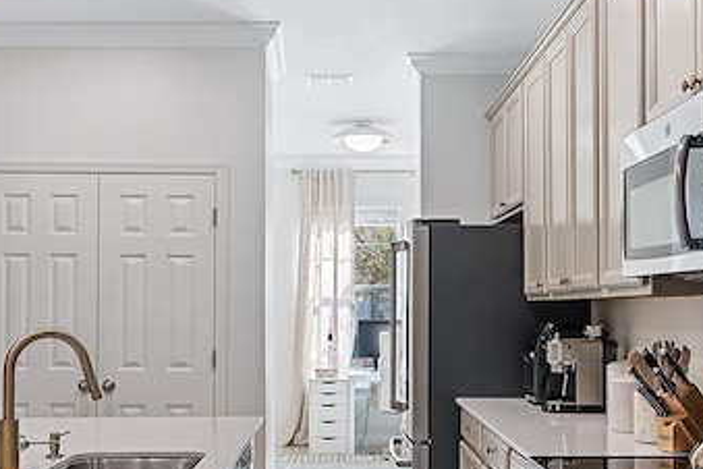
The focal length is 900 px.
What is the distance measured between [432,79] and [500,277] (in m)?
1.43

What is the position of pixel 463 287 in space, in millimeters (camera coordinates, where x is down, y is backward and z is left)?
(253, -4276, -530)

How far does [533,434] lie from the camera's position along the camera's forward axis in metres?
3.05

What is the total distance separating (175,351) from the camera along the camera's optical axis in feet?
15.2

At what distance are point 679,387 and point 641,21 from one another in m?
1.08

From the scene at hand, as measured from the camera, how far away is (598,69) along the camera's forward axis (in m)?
3.11

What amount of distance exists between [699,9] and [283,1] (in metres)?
2.37

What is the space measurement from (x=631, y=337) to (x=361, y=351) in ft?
15.8

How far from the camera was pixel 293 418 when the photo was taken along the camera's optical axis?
8.09 metres

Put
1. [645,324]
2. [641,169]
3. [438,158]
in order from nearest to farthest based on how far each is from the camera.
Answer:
[641,169], [645,324], [438,158]

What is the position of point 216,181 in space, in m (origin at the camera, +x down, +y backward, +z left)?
(-0.27, -4.70, 0.70)

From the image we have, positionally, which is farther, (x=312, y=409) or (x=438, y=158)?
(x=312, y=409)

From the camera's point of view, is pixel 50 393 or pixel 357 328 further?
pixel 357 328

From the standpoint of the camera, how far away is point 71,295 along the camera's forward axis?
465 cm

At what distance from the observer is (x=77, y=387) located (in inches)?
180

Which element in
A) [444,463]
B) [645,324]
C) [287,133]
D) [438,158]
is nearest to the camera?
[645,324]

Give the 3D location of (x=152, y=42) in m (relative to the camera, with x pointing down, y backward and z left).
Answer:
(-0.98, -4.67, 1.02)

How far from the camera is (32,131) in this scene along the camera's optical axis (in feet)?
15.4

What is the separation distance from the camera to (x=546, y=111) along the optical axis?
3.81 metres

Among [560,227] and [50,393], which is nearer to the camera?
[560,227]

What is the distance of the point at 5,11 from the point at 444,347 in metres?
2.66

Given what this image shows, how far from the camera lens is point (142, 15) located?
4.48 m

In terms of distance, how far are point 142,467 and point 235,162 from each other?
2387 millimetres
